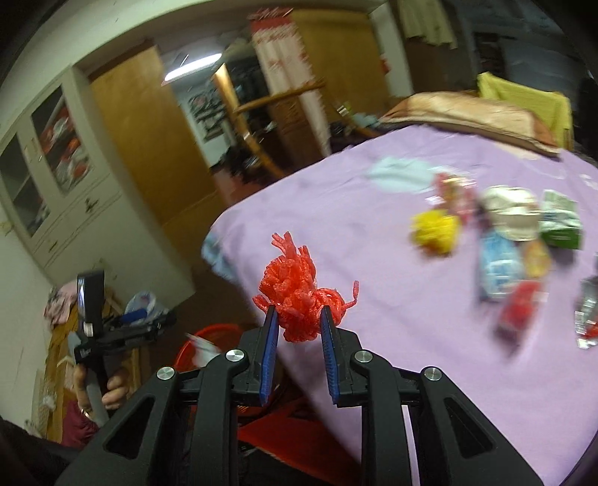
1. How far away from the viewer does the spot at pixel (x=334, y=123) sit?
183.1 centimetres
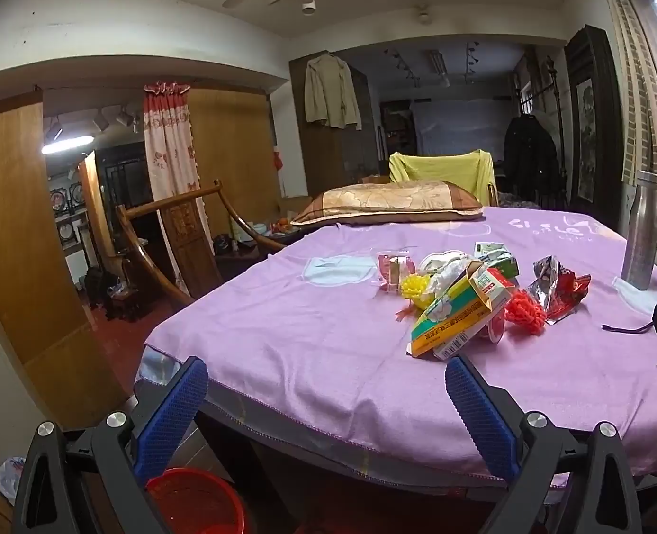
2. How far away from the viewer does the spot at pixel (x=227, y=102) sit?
208.5 centimetres
